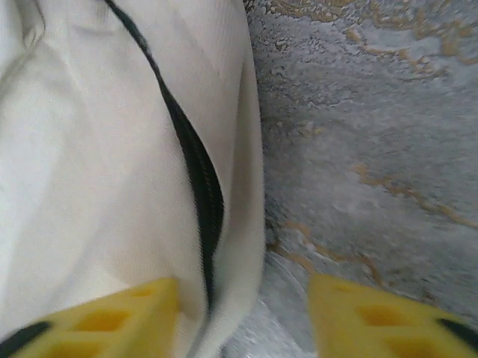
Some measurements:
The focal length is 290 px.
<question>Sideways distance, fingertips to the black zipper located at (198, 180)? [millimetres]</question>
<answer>left by 14</answer>
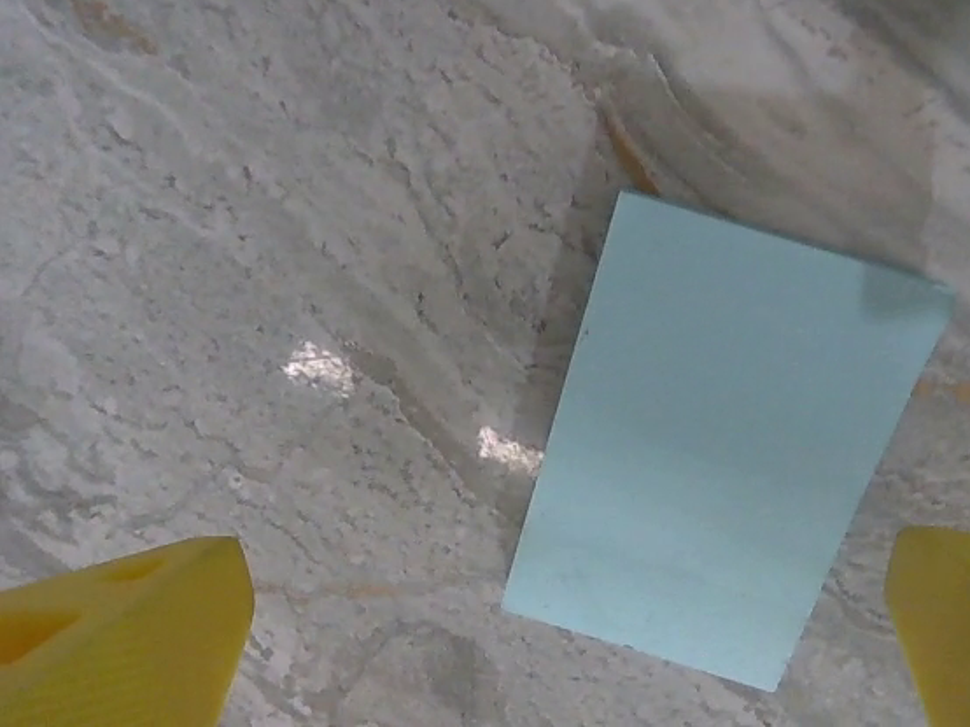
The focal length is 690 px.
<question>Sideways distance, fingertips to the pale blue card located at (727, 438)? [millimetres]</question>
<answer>right by 26</answer>
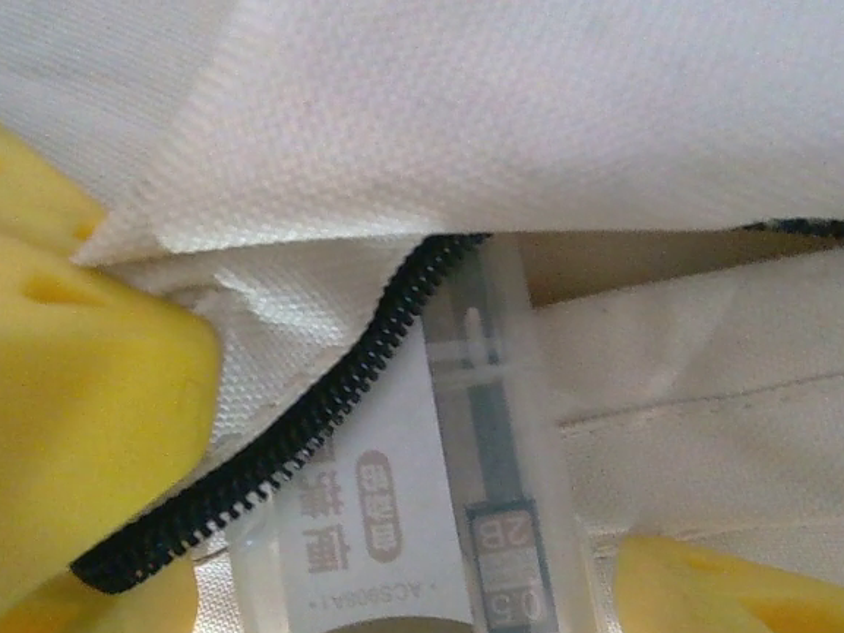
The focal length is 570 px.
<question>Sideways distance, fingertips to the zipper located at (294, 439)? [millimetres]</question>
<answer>left by 15</answer>
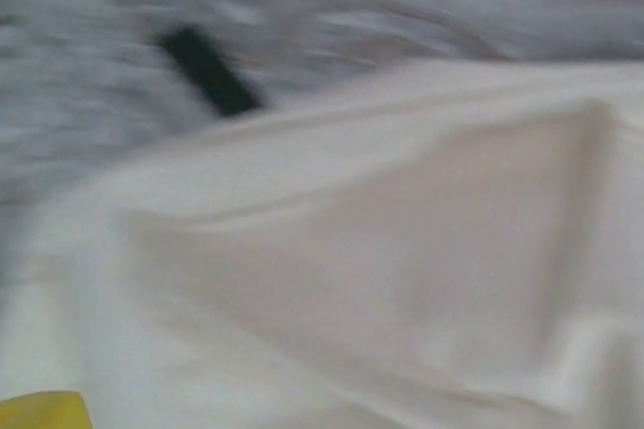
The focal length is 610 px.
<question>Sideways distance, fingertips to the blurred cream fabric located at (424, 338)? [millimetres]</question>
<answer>right by 13</answer>
